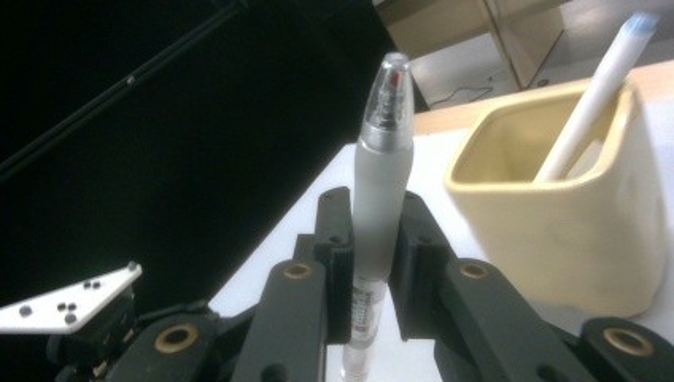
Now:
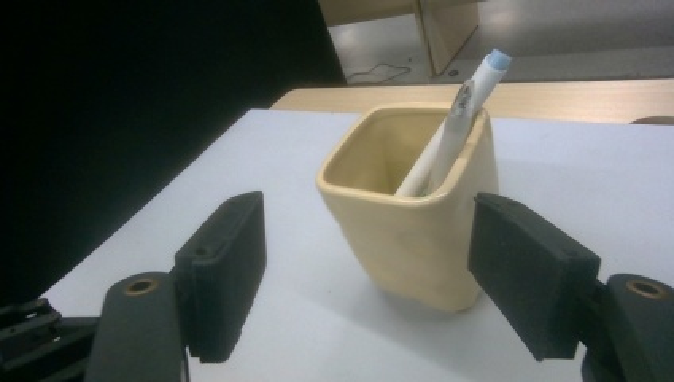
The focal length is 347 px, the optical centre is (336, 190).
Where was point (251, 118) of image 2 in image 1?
[347, 152]
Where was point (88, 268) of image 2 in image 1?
[219, 301]
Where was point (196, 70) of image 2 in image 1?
[287, 122]
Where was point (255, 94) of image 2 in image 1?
[343, 134]
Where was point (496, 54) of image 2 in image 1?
[637, 20]
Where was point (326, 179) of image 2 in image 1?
[455, 179]
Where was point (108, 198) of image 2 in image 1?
[222, 244]
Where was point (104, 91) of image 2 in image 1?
[214, 151]
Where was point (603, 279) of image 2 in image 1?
out of view
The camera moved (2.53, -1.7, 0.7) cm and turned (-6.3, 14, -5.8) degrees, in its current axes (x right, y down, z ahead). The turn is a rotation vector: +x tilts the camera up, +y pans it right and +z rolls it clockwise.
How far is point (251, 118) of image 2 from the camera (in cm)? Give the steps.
In image 1: (347, 152)
Lens distortion: small
Without the rotation = (347, 152) rotated by (6.3, -14, 5.8) degrees = (267, 108)
Shift in x = 267 - 251 = 16 px
Pixels from centre = 267 - 336 = -69 px
Depth = (focal length * move right - pixels from centre * move ahead) / shift = (347 * 2.53 - (-69) * 0.7) / 16 = (877.91 - (-48.3)) / 16 = 926.21 / 16 = 57.9 cm
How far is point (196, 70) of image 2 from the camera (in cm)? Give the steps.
In image 1: (287, 122)
Lens distortion: small
Without the rotation = (287, 122) rotated by (6.3, -14, 5.8) degrees = (203, 65)
Shift in x = 203 - 196 = 7 px, too small to triangulate
Depth by eye: about 123.6 cm
